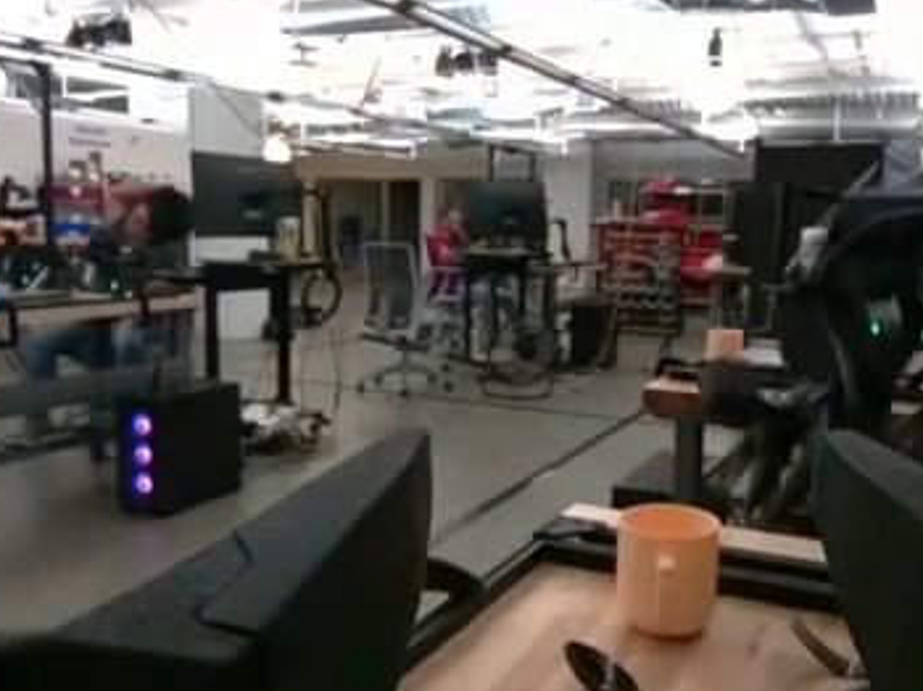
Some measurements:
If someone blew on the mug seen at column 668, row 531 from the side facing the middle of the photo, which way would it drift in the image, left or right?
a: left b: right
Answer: b
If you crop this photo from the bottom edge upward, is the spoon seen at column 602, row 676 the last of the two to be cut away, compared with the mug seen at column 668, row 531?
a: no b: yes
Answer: a
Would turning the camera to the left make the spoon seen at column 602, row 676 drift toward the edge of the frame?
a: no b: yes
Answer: b
